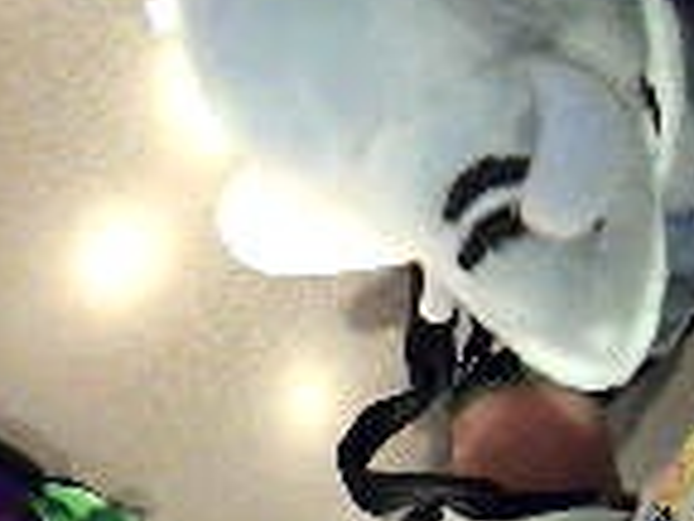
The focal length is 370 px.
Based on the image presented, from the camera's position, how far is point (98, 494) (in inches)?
4.37

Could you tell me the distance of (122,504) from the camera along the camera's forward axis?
0.376ft

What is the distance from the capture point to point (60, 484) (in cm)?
10.3

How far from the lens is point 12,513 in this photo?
0.280ft
